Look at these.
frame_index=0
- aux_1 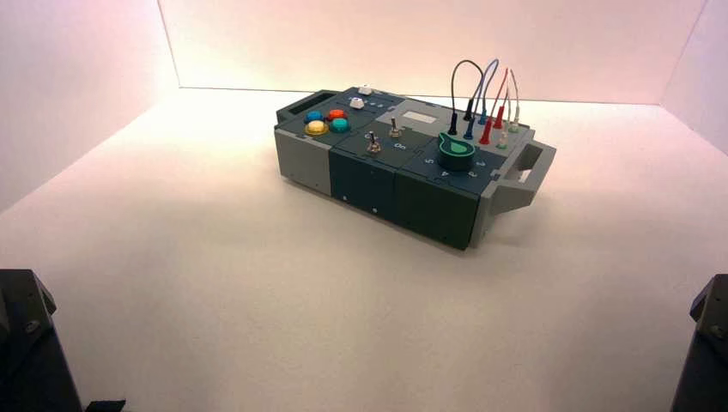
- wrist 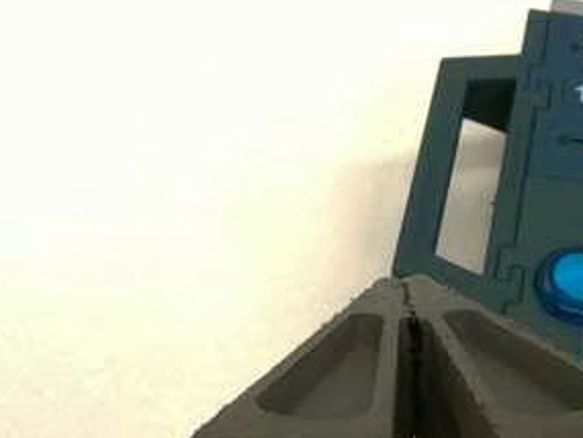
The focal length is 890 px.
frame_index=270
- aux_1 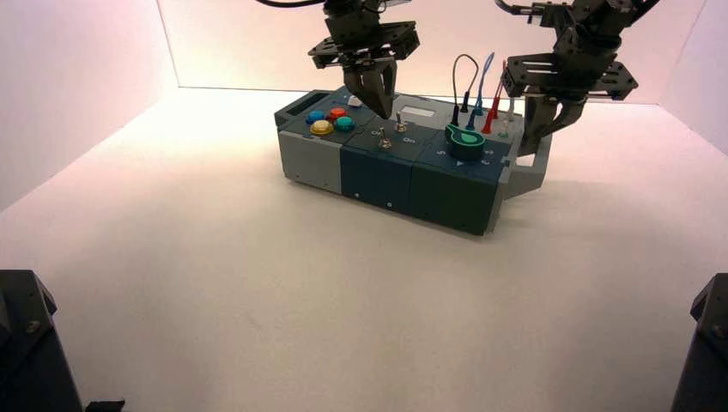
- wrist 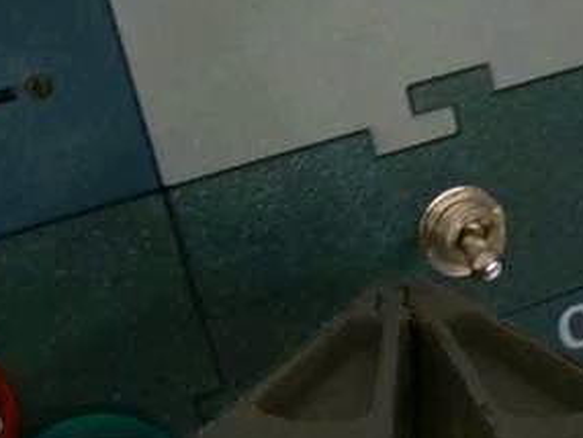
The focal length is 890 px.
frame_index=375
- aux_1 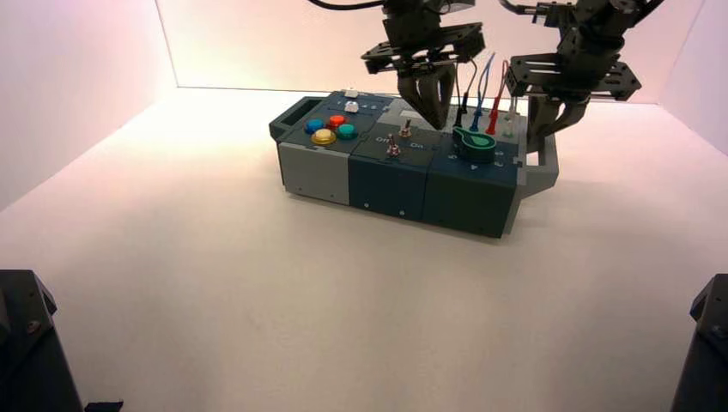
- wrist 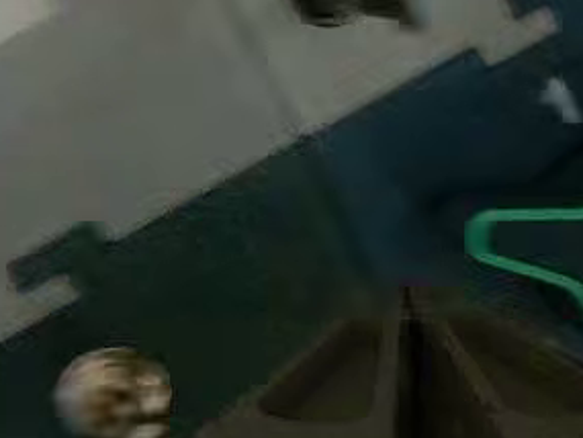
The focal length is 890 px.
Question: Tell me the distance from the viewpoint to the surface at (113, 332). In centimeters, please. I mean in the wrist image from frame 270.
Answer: Roughly 16.0 centimeters

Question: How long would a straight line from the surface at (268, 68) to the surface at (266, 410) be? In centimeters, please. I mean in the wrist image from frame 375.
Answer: Roughly 7.7 centimeters

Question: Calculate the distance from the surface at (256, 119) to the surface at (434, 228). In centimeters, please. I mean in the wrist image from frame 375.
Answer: Roughly 4.1 centimeters

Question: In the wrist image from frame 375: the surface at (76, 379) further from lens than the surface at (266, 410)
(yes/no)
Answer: Yes

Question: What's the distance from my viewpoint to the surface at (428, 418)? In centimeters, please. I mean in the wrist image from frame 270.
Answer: Roughly 12.5 centimeters

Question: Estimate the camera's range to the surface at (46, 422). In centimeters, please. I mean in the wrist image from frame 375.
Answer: Roughly 15.9 centimeters

